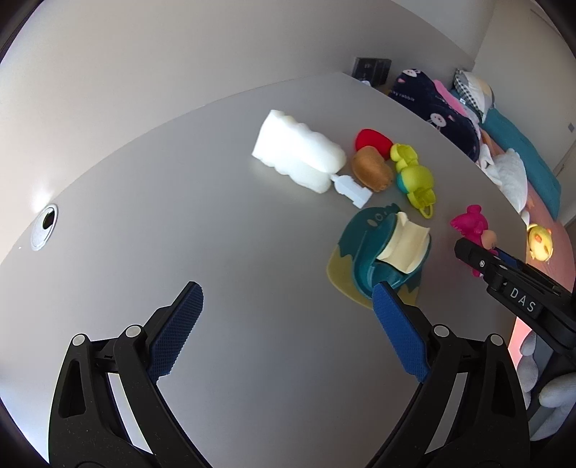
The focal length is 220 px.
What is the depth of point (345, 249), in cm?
17.2
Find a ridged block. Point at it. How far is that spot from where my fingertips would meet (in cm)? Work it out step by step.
Where the fingertips would meet: pixel (288, 287), depth ≈ 13.1 cm
Ridged block: pixel (296, 154), depth ≈ 17.8 cm
Forward = object depth − fingertip depth = 17.8 − 13.1 = 4.7 cm
Right of the fingertips ≈ 0.6 cm
Down from the fingertips ≈ -9.7 cm
Total distance = √(forward² + right² + down²) = √(4.7² + 0.6² + (-9.7)²) = 10.8 cm
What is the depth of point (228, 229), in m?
0.17
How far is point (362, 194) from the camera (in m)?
0.18
